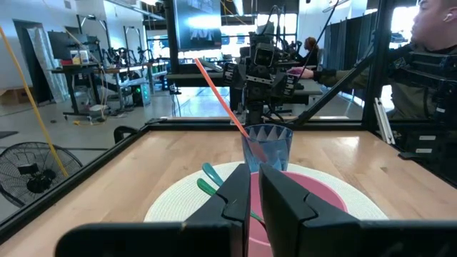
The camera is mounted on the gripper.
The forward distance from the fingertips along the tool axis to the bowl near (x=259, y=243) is 0.068 m.
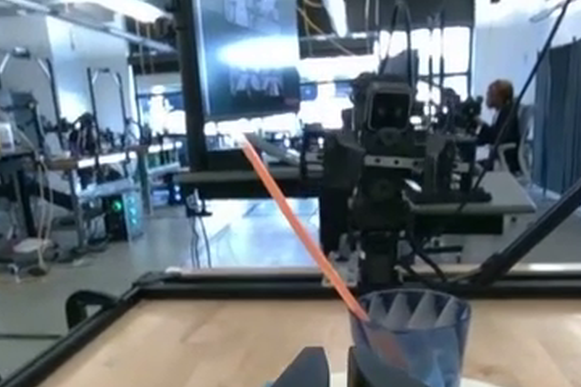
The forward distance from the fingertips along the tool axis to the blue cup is 0.222 m.
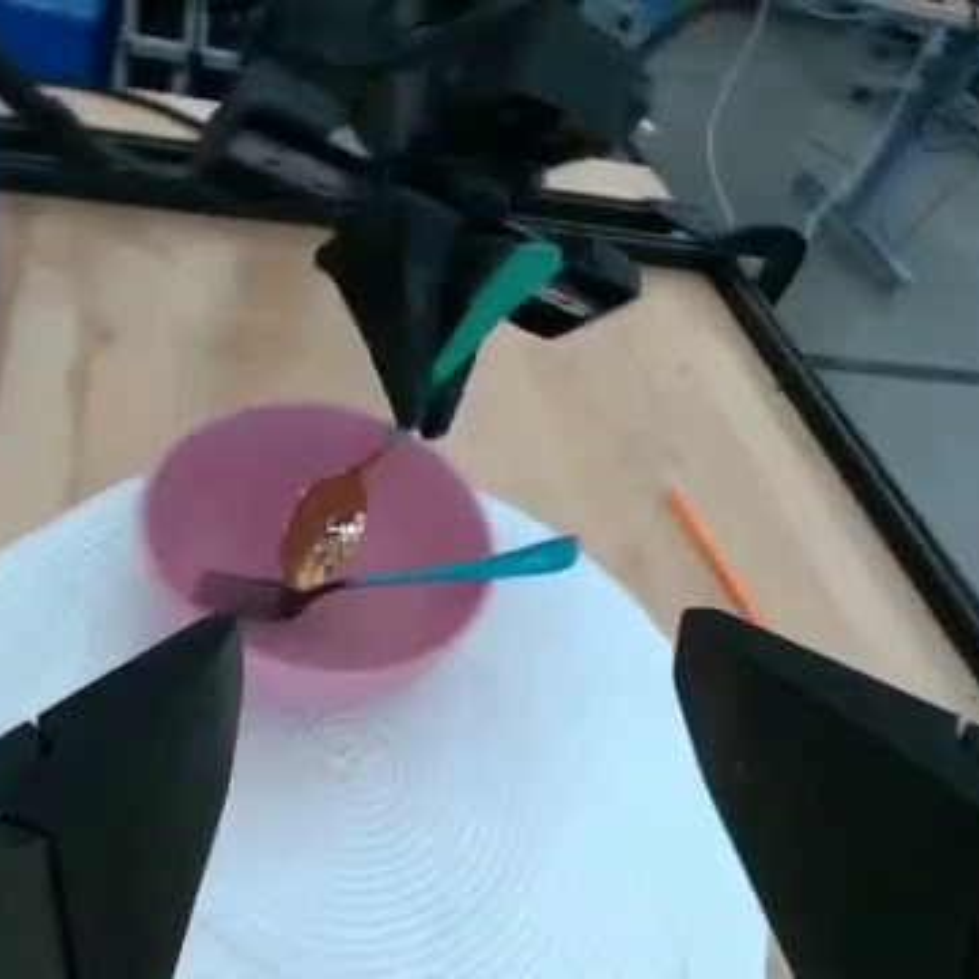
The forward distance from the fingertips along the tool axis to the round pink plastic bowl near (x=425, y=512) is 0.286 m.
